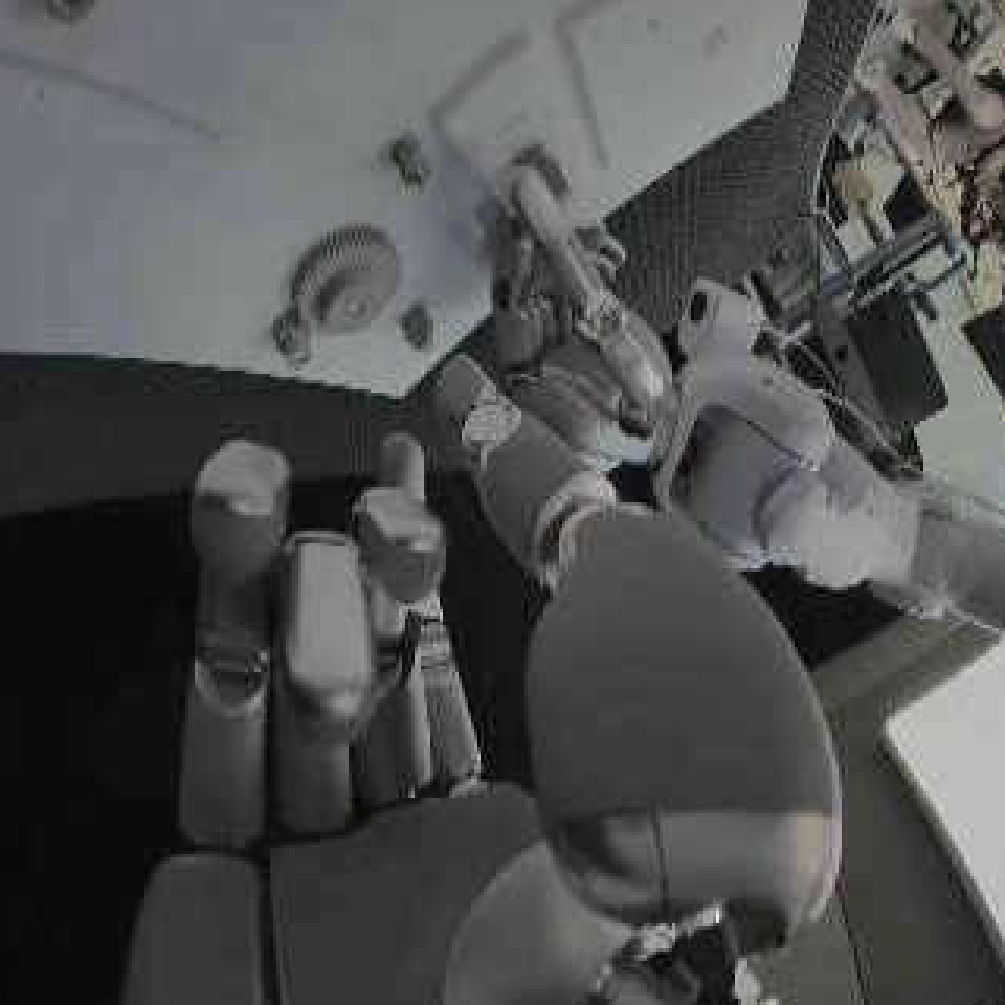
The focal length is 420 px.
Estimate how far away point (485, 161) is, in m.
0.18
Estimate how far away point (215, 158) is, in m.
0.11
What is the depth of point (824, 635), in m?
2.12
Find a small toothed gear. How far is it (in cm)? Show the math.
Location: (353, 277)
Opposite edges: (307, 320), (387, 240)
Apparent size = sqrt((387 - 307)^2 + (320 - 240)^2) = 113 px
Actual size: about 5.3 cm
Depth = focal length * actual size / apparent size = 420 * 5.3 / 113 = 19.7 cm
